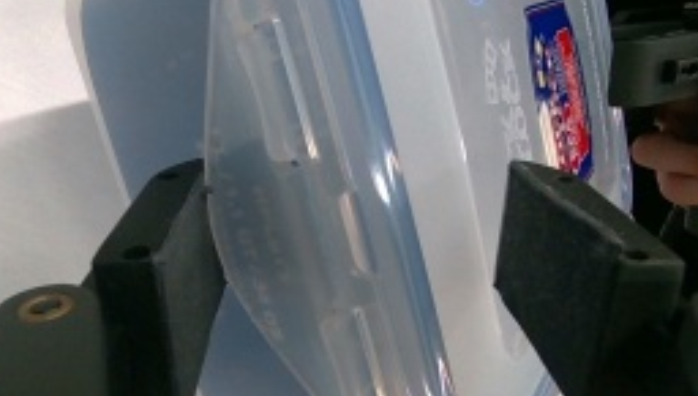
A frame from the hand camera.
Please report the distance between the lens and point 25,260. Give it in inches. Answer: Estimated at 4.9 inches.
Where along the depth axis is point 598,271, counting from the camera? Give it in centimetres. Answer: It's 7.6 centimetres away.
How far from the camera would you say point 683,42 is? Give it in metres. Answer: Roughly 0.215 metres.
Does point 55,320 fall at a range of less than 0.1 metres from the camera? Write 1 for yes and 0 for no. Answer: 1
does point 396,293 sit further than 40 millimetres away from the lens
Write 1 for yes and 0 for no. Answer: 1
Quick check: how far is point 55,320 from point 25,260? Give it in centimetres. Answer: Looks like 6.9 centimetres.
